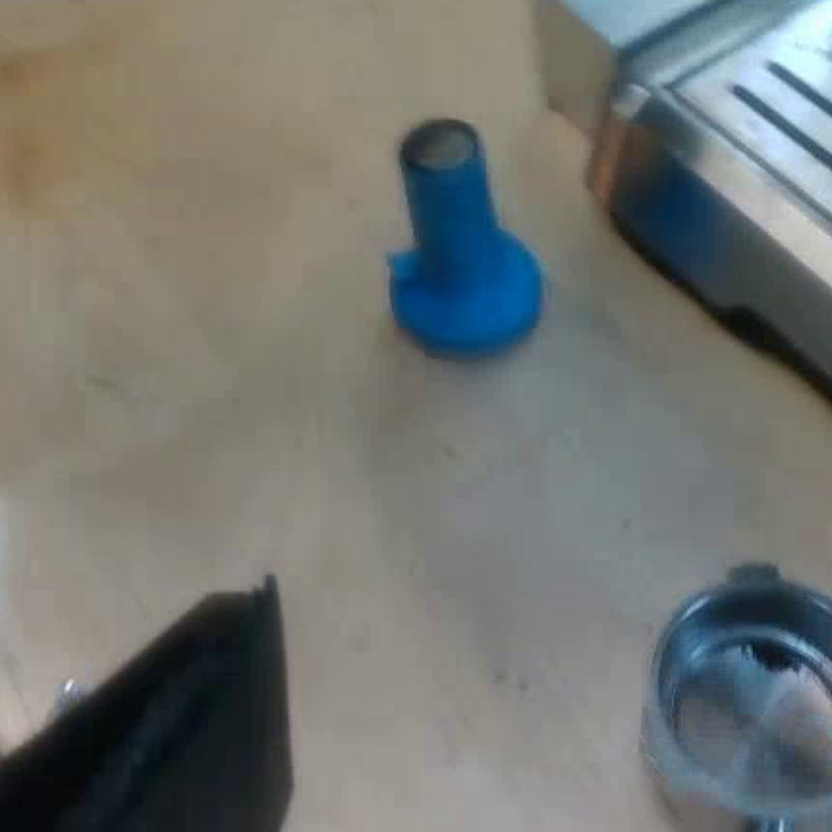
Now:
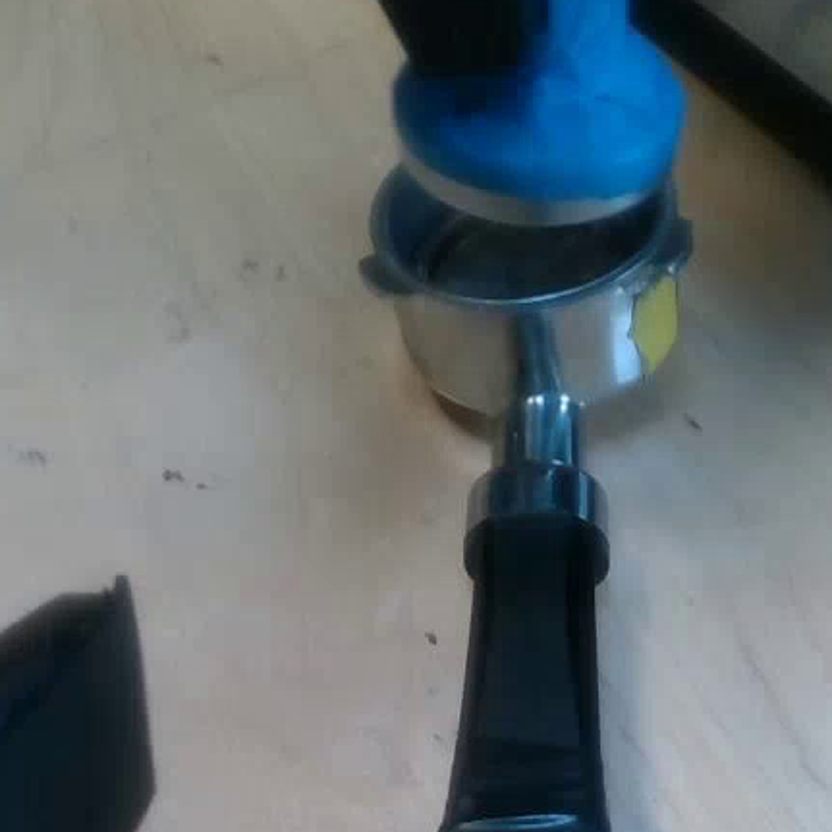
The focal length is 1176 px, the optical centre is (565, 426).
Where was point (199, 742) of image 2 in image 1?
out of view
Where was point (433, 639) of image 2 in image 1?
out of view
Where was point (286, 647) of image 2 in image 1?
out of view
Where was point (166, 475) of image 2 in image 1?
out of view
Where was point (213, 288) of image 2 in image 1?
[467, 724]
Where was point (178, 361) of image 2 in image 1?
[447, 804]
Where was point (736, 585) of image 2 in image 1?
out of view
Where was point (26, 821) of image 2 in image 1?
on the gripper
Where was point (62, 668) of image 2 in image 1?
on the gripper
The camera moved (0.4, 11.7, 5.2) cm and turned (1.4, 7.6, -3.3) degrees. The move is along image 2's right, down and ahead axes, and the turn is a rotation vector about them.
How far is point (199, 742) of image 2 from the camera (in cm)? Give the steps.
Match in image 1: out of view, so can't triangulate
Depth by eye ≈ 20.1 cm
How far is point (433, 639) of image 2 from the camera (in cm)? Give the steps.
Match in image 1: out of view, so can't triangulate
Depth by eye ≈ 21.8 cm
